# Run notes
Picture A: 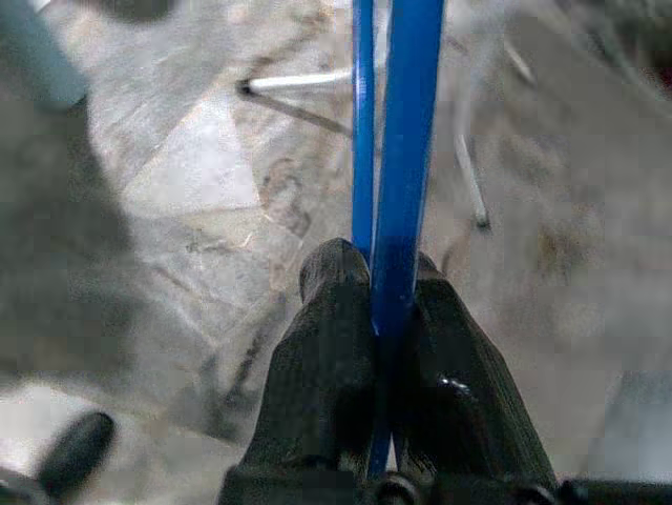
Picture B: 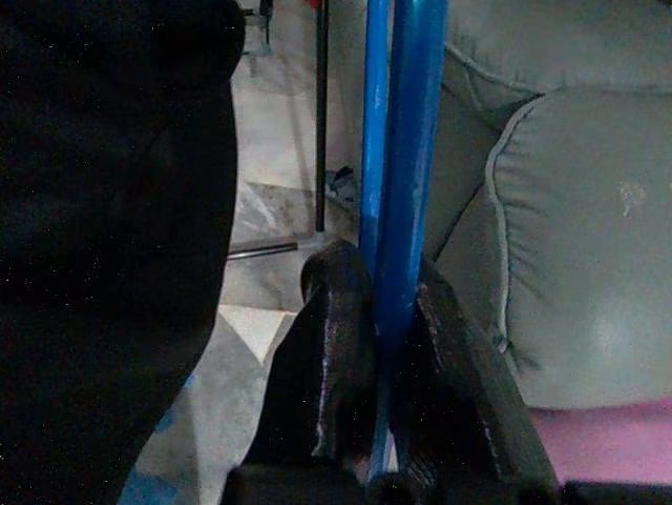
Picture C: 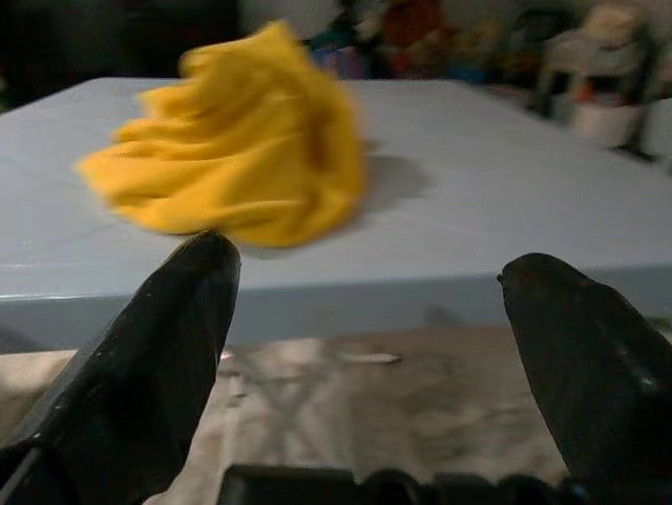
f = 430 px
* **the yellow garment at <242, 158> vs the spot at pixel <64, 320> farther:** yellow garment at <242, 158>
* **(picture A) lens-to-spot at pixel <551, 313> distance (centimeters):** 93.1
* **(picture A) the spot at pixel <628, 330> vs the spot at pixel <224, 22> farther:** spot at pixel <628, 330>
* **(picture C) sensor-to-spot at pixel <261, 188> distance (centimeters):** 25.7
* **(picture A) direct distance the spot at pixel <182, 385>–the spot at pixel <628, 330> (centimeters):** 97.5
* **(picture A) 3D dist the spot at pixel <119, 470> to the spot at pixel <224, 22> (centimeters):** 80.6
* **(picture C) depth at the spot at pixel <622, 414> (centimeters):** 6.3
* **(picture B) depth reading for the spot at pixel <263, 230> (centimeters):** 86.9
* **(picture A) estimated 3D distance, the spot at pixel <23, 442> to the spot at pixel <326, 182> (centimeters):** 61.6
